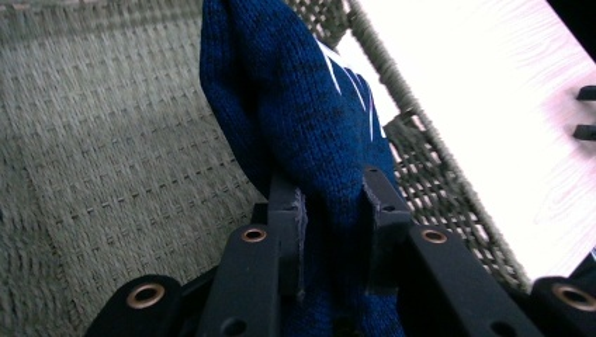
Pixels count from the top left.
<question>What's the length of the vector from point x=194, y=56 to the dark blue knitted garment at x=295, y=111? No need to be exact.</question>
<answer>approx. 25 centimetres</answer>
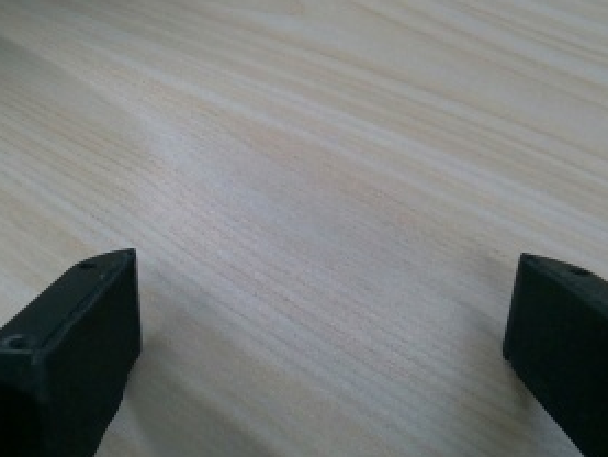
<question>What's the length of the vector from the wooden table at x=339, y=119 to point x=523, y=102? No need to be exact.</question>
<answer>approx. 6 centimetres</answer>
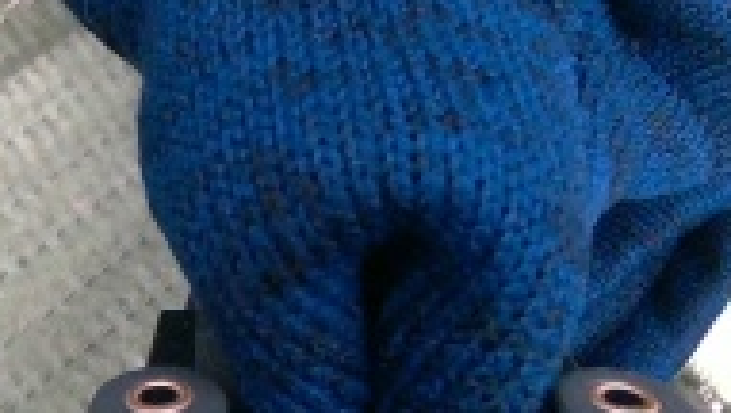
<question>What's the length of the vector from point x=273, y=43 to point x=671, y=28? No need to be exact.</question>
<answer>approx. 5 centimetres</answer>
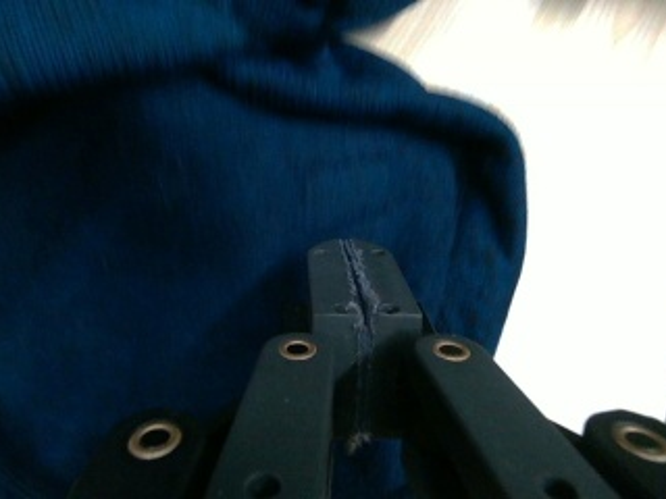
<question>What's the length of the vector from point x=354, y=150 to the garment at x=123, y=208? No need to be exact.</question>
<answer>approx. 8 centimetres</answer>
